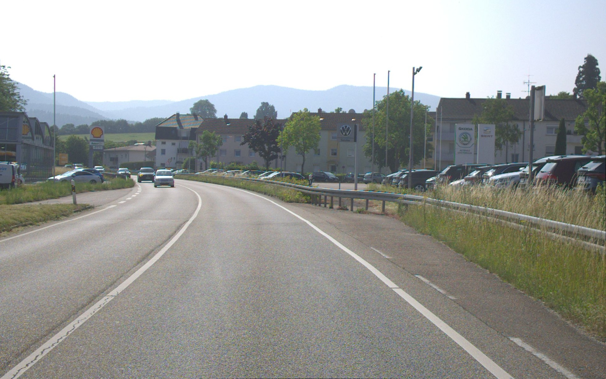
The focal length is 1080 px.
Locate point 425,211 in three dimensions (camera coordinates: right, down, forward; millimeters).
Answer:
(3884, 799, 33740)

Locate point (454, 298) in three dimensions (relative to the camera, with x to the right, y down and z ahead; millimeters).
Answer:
(1905, 1393, 13430)

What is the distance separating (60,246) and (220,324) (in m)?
12.4

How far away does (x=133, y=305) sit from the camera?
12.3 metres

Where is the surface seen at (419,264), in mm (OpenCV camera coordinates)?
(2033, 1334, 18464)

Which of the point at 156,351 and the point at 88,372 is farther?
the point at 156,351

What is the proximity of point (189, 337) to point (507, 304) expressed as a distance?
4641mm

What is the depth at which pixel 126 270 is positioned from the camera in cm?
1669

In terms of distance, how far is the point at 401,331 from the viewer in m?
10.6

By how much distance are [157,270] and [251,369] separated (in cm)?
850

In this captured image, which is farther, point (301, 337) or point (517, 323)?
point (517, 323)

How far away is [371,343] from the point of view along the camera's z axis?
32.5ft

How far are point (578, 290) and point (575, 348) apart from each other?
274cm

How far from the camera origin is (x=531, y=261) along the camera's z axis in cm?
1632

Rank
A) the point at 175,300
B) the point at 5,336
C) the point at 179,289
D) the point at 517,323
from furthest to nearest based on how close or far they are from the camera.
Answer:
the point at 179,289 → the point at 175,300 → the point at 517,323 → the point at 5,336

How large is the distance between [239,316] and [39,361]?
3155 millimetres

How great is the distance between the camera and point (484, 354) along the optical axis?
30.2ft

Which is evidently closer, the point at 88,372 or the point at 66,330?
the point at 88,372

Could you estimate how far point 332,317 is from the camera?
11530 mm

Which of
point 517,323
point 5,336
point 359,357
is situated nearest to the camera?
point 359,357

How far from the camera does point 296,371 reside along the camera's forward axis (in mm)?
8412

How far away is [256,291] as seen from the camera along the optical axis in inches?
548

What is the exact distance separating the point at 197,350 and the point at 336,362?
1291 mm
